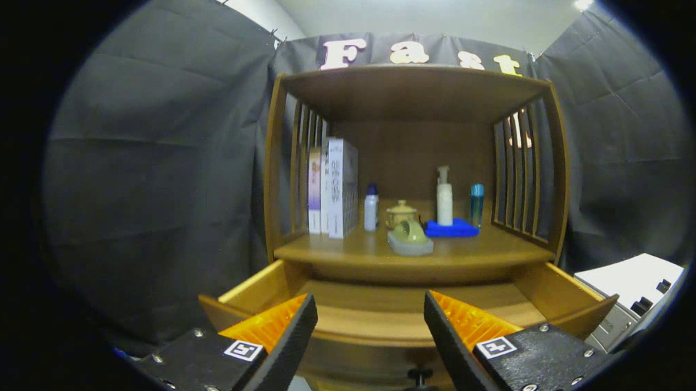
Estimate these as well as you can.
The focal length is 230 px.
For the log: distance between the countertop stand white boxes @ x=336, y=188 and the pump bottle @ x=444, y=196 (centimetres)? Answer in JSON.
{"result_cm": 28.5}

What's the z-distance of the wooden drawer @ x=244, y=292 from the camera (centimetres)? Answer in JSON.
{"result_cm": 27.6}

How much deeper does the teal bottle @ x=476, y=204 sit in the image than the pale green tape dispenser @ x=410, y=238 (centimetres)? Answer in JSON.
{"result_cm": 14.2}

